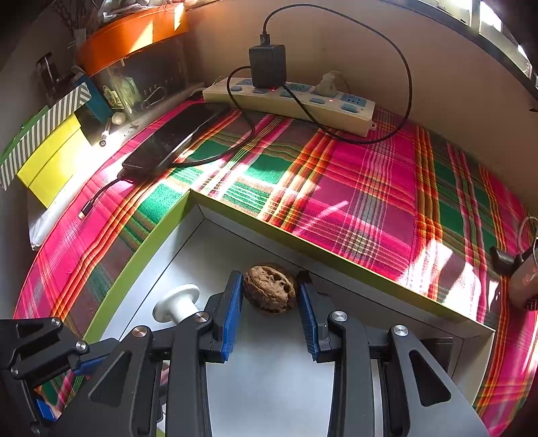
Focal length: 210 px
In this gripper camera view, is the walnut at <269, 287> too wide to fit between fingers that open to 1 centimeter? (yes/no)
Yes.
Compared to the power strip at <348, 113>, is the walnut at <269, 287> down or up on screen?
Down.
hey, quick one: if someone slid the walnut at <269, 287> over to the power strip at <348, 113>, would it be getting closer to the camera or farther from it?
Farther.
